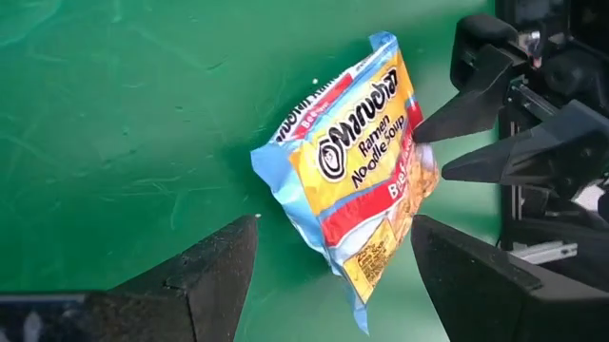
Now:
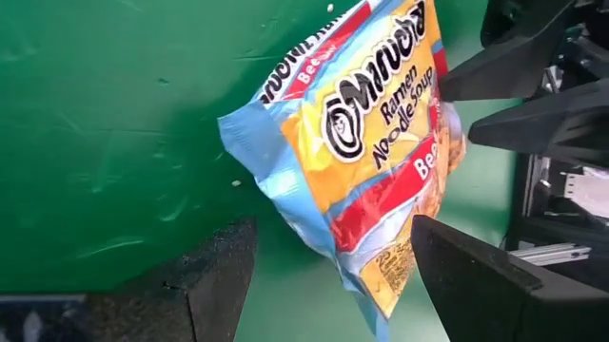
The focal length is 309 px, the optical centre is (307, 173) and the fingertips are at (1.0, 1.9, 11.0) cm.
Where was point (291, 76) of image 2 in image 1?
[297, 123]
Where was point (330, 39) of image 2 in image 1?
[324, 98]
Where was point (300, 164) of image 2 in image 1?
[300, 182]
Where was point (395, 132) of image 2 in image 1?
[373, 162]
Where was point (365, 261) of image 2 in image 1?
[348, 256]
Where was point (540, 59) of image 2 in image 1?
[494, 102]
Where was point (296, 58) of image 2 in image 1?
[300, 111]
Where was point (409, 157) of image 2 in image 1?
[381, 181]
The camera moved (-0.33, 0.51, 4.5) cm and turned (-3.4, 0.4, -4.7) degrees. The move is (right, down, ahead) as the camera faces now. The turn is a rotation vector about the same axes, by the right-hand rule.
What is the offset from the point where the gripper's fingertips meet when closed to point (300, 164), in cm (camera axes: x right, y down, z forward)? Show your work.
Match in image 1: (300, 182)
Lens distortion: small
Without the rotation = (300, 182) rotated by (3.4, -0.4, 4.7) degrees = (298, 163)
Shift in x = 298 − 300 = -2 px, too small to triangulate
Estimated depth ≈ 9.1 cm
Right of the camera = (x − centre x) × depth ÷ focal length = (300 − 307) × 9.1 ÷ 309 = -0.2 cm
Down from the camera = (y − centre y) × depth ÷ focal length = (164 − 173) × 9.1 ÷ 309 = -0.3 cm
From the fingertips = (right, down, depth) − fingertips = (-0.2, -0.3, 9.1) − (1.0, 1.9, 11.0) = (-1.2, -2.2, -1.9) cm
Between the fingers? no
